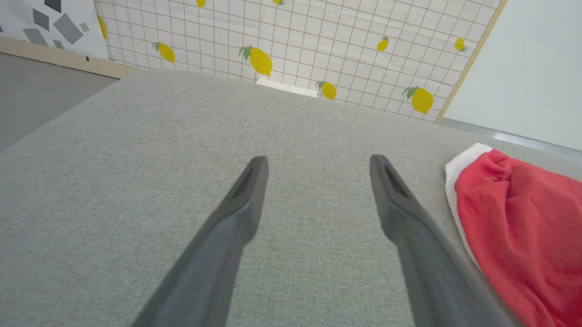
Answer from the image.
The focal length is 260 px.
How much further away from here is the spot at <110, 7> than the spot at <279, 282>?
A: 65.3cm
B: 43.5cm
A: 65.3cm
